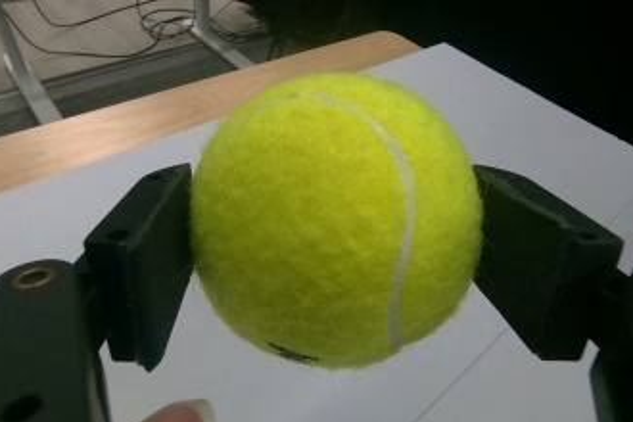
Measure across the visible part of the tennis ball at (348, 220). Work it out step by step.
Physical span ≈ 6.6 cm
Endpoints: (192, 220), (480, 220)
Span in pixels = 480 − 192 = 288 px
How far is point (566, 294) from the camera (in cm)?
7.9
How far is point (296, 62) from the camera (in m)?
0.537
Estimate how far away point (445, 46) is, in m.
0.568
